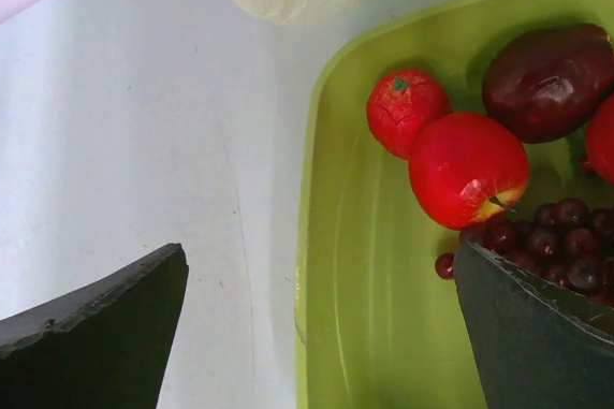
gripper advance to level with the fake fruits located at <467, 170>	12.1 centimetres.
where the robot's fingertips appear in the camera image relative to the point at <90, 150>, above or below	Below.
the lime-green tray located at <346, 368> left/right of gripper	Right.
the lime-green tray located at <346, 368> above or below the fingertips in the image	Below.
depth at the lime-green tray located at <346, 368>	33.3 centimetres.
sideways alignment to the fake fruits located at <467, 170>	9.4 centimetres to the right.
